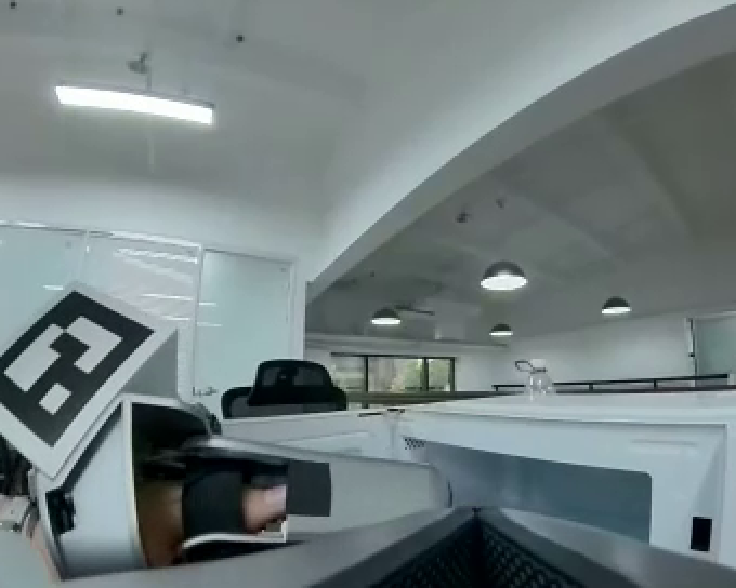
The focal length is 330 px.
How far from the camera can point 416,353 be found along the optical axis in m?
5.19

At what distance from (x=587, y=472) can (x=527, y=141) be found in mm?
1445

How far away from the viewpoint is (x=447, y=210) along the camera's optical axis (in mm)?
3655

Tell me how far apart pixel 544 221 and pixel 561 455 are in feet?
13.25

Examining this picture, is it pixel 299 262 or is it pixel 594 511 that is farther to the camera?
pixel 299 262

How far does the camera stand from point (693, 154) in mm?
1977

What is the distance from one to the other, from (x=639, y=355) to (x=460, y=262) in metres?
3.13

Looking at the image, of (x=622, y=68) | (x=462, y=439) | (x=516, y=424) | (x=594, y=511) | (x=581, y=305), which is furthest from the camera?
(x=581, y=305)

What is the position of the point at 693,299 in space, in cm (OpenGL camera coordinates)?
(440.4, 13.2, -307.0)

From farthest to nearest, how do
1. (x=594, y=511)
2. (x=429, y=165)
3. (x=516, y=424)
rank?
(x=429, y=165)
(x=594, y=511)
(x=516, y=424)

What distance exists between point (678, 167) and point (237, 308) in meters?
4.52

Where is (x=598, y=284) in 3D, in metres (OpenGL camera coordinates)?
(3.663, 0.290, -4.439)

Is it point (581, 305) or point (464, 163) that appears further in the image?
point (581, 305)

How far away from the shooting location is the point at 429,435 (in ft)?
1.03

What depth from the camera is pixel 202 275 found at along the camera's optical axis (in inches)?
127.88

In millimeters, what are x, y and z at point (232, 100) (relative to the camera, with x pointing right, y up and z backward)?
(-1251, 1680, -2838)

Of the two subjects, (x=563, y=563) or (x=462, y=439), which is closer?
(x=563, y=563)

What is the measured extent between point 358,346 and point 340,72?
3.85 metres

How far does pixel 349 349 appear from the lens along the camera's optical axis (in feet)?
17.59

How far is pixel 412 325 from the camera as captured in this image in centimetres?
534.2

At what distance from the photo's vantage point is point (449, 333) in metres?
5.22

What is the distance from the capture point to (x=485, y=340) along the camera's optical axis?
5030mm

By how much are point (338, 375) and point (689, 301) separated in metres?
5.51
